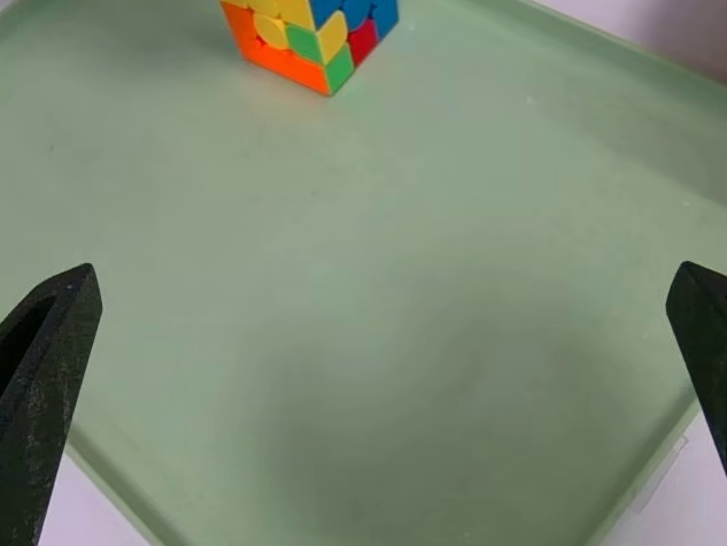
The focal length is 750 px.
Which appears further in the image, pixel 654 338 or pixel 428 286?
pixel 428 286

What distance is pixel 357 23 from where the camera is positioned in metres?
0.331

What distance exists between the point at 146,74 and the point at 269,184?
101 mm

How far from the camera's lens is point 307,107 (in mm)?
339

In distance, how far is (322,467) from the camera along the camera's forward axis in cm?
25.3

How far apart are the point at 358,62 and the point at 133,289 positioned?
144mm

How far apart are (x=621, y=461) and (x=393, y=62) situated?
200 mm

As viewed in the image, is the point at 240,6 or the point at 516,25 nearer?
the point at 240,6

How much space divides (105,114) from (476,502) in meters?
0.250

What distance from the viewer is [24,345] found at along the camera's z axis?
0.097 m

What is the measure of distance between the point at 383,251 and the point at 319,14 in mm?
99

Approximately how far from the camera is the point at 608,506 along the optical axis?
9.26 inches

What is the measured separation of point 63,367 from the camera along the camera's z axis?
10.0 cm

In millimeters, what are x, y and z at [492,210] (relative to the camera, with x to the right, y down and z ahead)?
(50, -24, 298)

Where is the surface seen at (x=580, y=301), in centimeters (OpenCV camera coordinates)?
(7.7, 1.1, 27.3)

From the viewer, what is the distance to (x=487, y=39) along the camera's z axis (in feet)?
1.132

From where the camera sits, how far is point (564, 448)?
0.246 m

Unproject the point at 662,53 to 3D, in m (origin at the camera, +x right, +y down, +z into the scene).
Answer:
(0.126, -0.092, 0.330)

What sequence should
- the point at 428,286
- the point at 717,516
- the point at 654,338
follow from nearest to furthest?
the point at 717,516
the point at 654,338
the point at 428,286

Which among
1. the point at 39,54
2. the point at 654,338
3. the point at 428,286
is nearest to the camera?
the point at 654,338

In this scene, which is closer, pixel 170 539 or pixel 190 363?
pixel 170 539

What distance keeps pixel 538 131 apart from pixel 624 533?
0.162m

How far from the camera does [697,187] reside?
0.291 m
